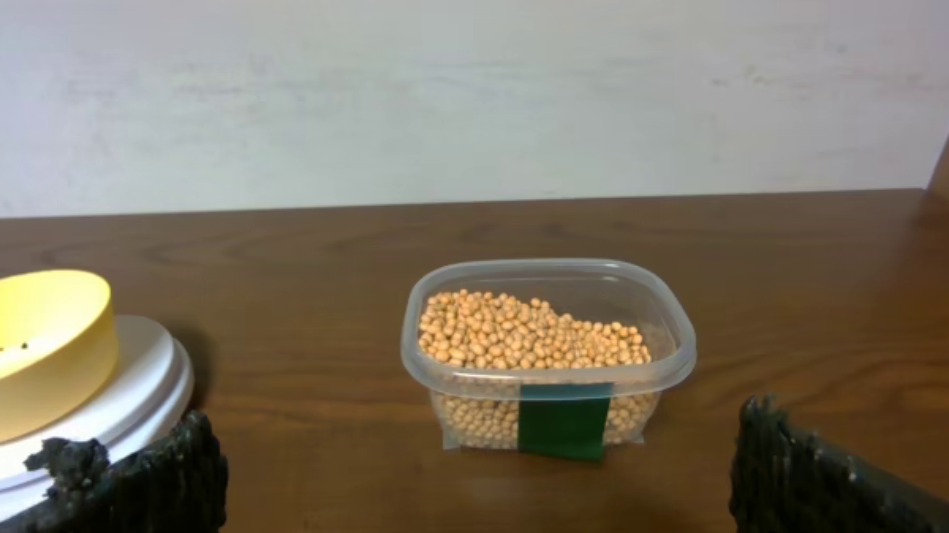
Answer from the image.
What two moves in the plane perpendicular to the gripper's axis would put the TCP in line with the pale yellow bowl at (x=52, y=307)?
It's 26.4 centimeters left and 7.7 centimeters down in the gripper's frame.
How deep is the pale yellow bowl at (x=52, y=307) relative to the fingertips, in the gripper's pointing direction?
The pale yellow bowl is 21.1 centimeters ahead.
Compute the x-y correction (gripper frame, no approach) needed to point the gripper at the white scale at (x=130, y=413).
Aligning the claw with the white scale at (x=130, y=413) in the gripper's own frame takes 18.9 centimeters left and 11.3 centimeters down.
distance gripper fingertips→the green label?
Around 18.2 centimeters, I'd say.
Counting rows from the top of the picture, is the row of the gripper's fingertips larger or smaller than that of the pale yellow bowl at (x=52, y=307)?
The row number is larger for the gripper's fingertips.
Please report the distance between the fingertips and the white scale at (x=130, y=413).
Something like 26.9 centimeters.
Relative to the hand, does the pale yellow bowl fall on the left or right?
Left.
